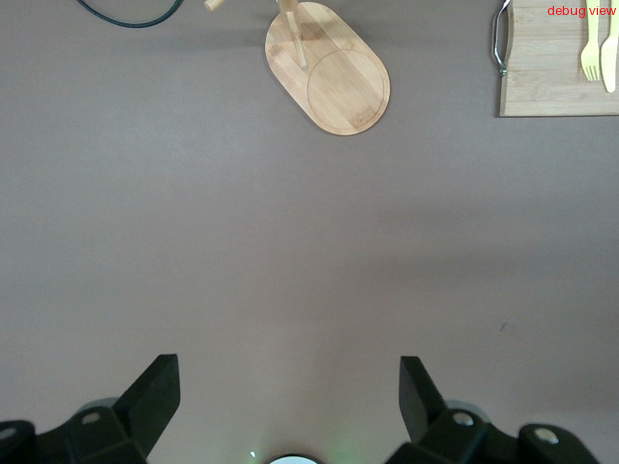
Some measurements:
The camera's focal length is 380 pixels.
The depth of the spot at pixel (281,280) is 65 cm.
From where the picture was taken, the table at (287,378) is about 68 cm away.
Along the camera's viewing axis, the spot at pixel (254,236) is 63 cm out.
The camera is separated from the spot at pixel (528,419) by 69 cm.
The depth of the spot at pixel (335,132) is 59 cm.
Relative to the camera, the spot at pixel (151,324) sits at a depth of 66 cm.
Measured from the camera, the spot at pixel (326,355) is 67 cm away.
